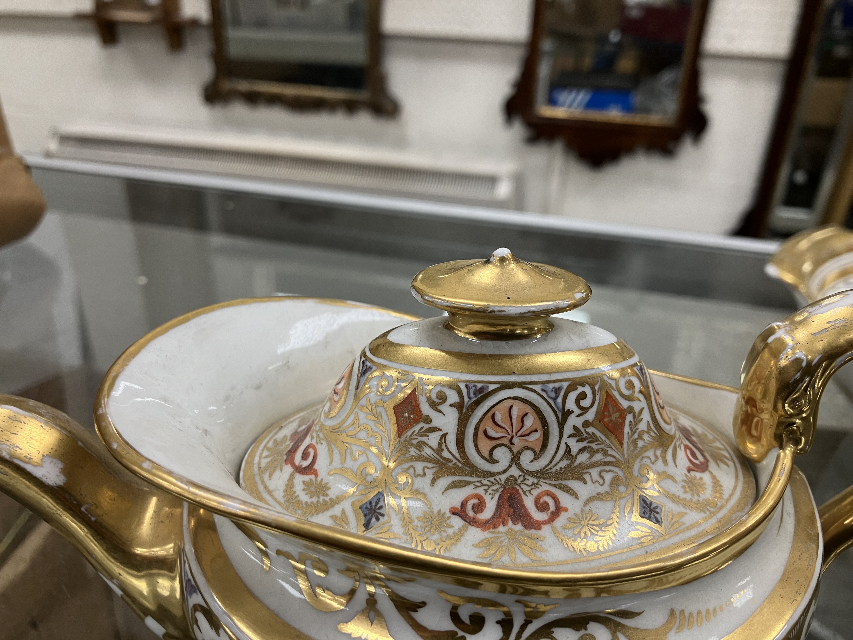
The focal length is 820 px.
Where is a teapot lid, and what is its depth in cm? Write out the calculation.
Position in the image: (506, 436)
Edges: (271, 428), (749, 470)
Span in the image = sqrt((749 - 271)^2 + (470 - 428)^2) = 480 px
Actual span ≈ 10.3 cm
Depth = focal length * actual span / span in the image = 820 * 10.3 / 480 = 17.6 cm
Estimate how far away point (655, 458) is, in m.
0.183
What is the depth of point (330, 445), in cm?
18.5
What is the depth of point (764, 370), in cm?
18.9
